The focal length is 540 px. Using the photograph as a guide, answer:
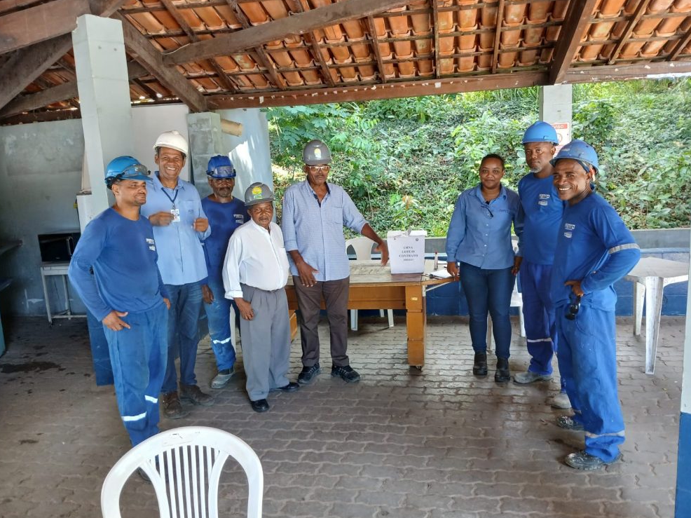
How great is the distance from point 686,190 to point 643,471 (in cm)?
842

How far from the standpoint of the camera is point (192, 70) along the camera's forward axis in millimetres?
6061

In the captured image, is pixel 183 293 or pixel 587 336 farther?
pixel 183 293

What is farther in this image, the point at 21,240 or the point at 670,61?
the point at 21,240

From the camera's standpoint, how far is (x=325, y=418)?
4.20 meters

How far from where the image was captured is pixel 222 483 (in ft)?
11.0

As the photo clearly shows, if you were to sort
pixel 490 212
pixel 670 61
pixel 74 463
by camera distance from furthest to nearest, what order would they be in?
1. pixel 670 61
2. pixel 490 212
3. pixel 74 463

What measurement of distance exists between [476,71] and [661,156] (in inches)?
251

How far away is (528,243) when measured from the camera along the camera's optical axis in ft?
14.2

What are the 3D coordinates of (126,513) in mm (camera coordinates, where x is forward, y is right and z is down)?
(3104, -1253, 1456)

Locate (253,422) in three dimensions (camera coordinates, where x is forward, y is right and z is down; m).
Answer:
(4.20, -0.71, 1.26)

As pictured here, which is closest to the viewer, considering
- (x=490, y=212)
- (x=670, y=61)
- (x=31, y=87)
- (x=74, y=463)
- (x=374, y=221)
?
(x=74, y=463)

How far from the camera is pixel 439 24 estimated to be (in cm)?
523

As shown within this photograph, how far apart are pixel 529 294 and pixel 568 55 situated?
249cm

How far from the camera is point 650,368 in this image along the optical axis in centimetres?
472

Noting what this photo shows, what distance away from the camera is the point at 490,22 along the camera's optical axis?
526cm

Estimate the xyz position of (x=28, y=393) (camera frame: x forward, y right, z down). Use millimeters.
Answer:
(5048, -2951, 1252)

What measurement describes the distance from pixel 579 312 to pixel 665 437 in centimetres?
122

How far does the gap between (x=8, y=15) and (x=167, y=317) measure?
266cm

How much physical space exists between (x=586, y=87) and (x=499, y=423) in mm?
10551

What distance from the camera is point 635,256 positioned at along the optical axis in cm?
299

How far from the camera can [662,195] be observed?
997 cm

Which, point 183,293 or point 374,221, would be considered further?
point 374,221
